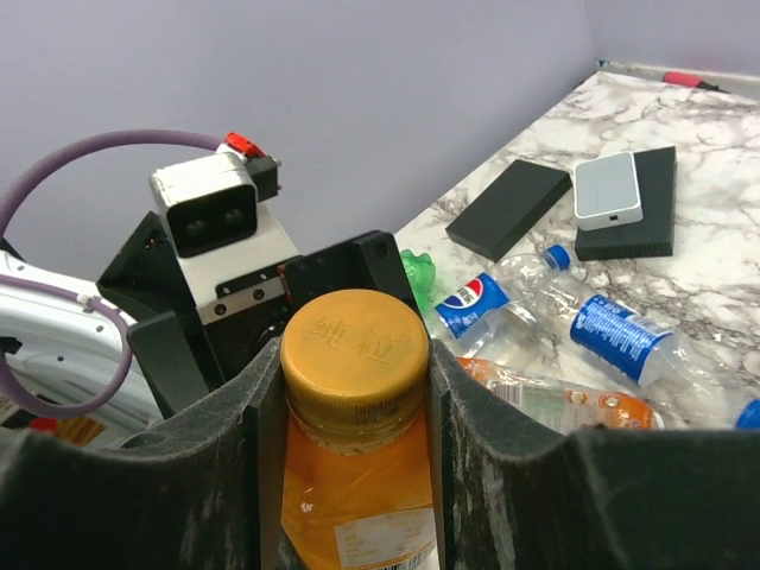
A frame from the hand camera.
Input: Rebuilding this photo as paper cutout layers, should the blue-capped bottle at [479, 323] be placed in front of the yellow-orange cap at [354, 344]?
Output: no
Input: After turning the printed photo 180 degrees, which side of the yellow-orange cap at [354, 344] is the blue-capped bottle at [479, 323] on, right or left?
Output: left
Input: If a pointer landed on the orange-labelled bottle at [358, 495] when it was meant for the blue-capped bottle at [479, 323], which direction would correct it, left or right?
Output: right
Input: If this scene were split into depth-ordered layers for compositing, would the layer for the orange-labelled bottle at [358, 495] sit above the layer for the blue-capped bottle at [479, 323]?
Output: yes
